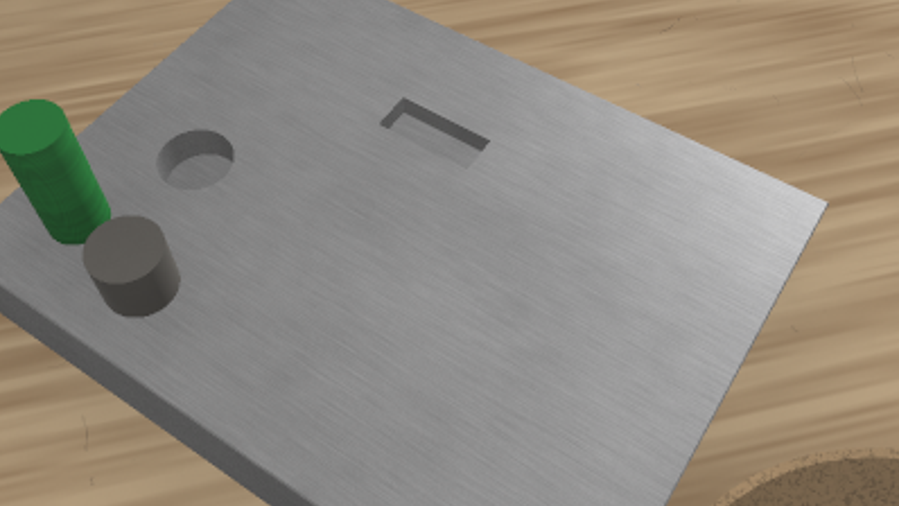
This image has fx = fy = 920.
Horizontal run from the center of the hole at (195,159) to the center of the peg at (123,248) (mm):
44 mm
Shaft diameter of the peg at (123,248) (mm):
21 mm
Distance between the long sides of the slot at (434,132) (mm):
13 mm
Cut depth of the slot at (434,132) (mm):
7 mm
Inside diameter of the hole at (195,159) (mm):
23 mm
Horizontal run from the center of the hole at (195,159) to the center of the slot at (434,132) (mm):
71 mm
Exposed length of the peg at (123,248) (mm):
17 mm
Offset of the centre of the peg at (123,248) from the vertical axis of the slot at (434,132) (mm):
95 mm
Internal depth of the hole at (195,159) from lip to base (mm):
12 mm
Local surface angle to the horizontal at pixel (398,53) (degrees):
0 degrees
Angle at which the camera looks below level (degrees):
57 degrees
